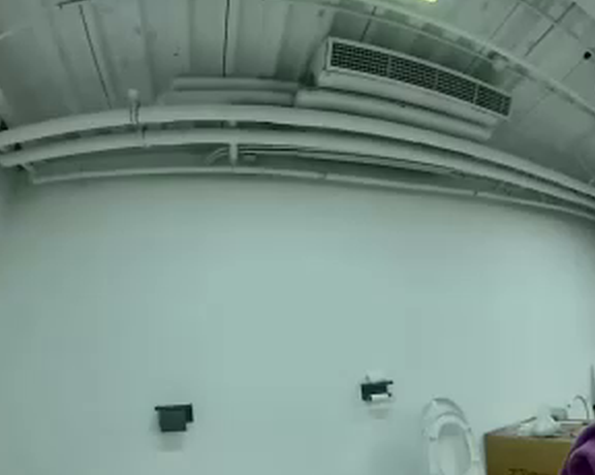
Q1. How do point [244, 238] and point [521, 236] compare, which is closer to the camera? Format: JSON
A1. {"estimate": "point [244, 238]"}

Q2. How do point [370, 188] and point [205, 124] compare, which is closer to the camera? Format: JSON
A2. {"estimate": "point [205, 124]"}

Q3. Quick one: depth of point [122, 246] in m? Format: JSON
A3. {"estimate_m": 1.85}

